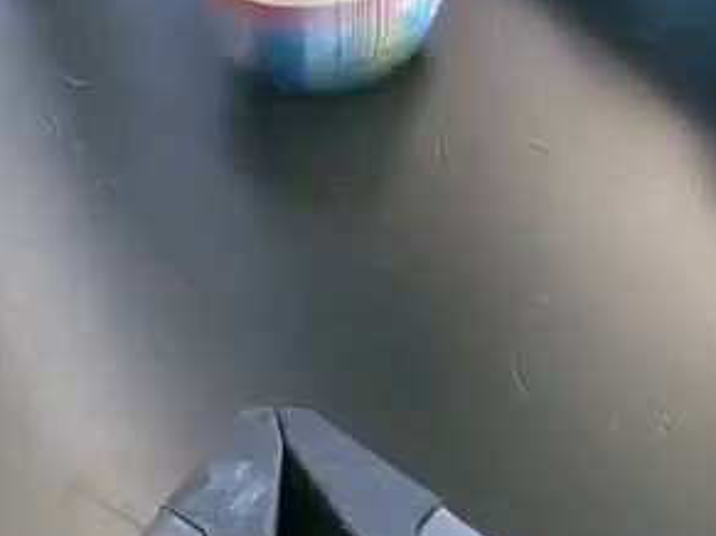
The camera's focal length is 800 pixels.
Looking at the point at (576, 347) and the point at (97, 175), the one further back is the point at (97, 175).
Measured in 3D, the distance from the point at (97, 175) to the point at (488, 372) is 0.140 m.
As the crow flies, the point at (18, 488) to the point at (576, 347) is 0.144 m.
Of the pair the point at (508, 532) and the point at (458, 109), the one farther out is the point at (458, 109).
From the lens, the point at (488, 372) is about 0.209 m away.
Ranking the point at (72, 298) and the point at (18, 488) by depth, the farther comes out as the point at (72, 298).
